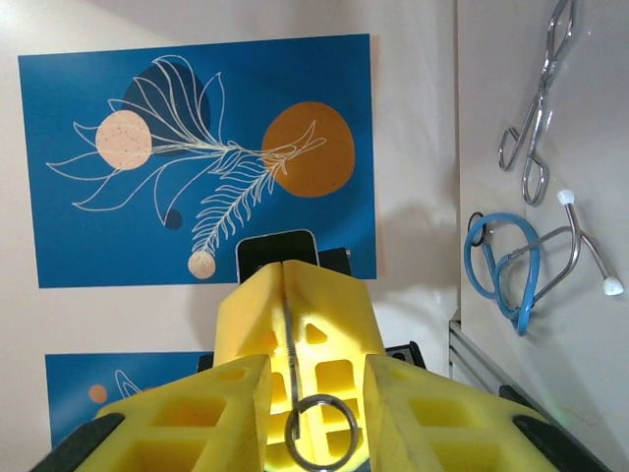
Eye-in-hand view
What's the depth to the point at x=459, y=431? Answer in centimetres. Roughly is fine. 6
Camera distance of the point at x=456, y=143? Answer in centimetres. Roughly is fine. 64
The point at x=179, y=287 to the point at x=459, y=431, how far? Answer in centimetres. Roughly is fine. 69
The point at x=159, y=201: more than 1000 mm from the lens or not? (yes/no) no
